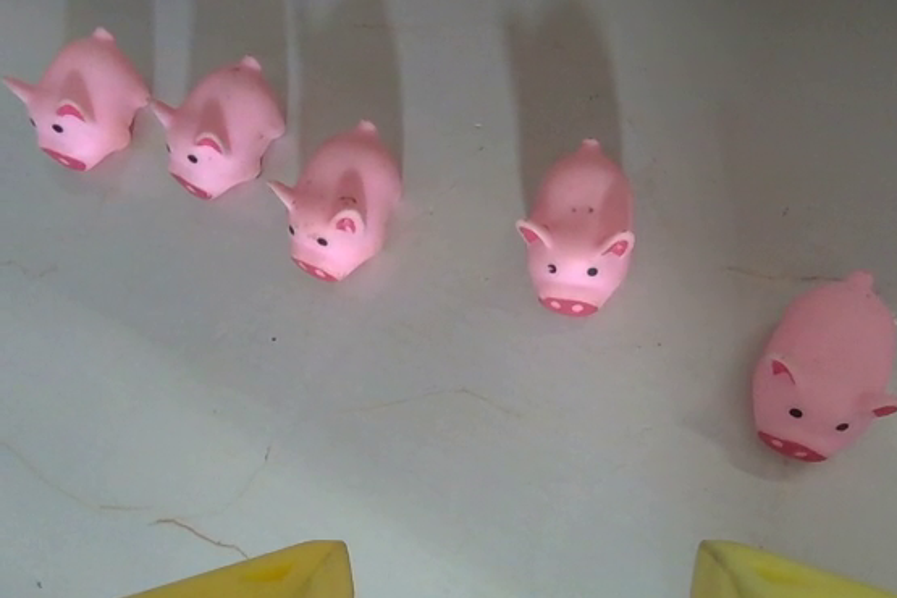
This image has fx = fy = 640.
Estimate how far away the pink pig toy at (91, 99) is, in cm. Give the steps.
Physical span ~ 4.0 cm
Endpoints: (36, 129), (138, 74)
Apparent span = sqrt((138 - 36)**2 + (129 - 74)**2) = 116 px
Distance from the camera = focal length * physical span / apparent span = 640 * 4.0 / 116 = 22.1 cm
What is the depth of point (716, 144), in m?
0.21
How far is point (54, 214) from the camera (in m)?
0.24
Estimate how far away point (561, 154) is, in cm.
21.5
